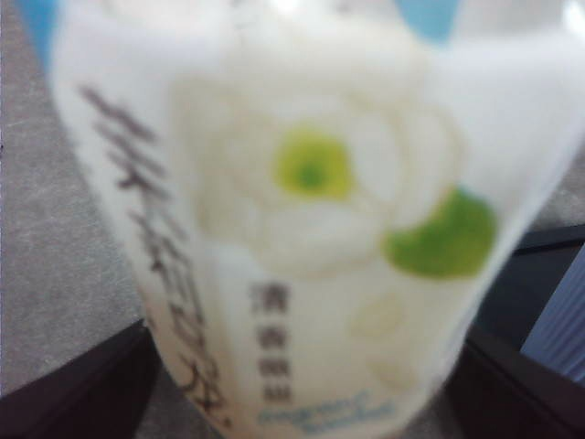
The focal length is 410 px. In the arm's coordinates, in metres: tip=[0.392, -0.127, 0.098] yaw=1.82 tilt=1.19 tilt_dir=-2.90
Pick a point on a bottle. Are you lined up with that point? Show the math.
Bottle: at (311, 230)
Spot straight below the gripper: (302, 335)
Gap right in the image ≈ 0.005 m
Gap up in the image ≈ 0.061 m
Image right, in the arm's axes = (cos(yaw), sin(yaw)) = (cos(1.82), sin(1.82)) = (-0.247, 0.969)
Image up, in the arm's axes = (-sin(yaw), cos(yaw)) = (-0.969, -0.247)
Move = gap right · image right + gap up · image up = 0.005 · (-0.247, 0.969) + 0.061 · (-0.969, -0.247) = (-0.060, -0.010) m
New position = tip + move = (0.392, -0.127) + (-0.060, -0.010) = (0.332, -0.137) m
Length of the move = √((-0.060)² + (-0.010)²) = 0.061 m
Lined up (within 0.02 m)? 0.061 ≥ 0.02, so no
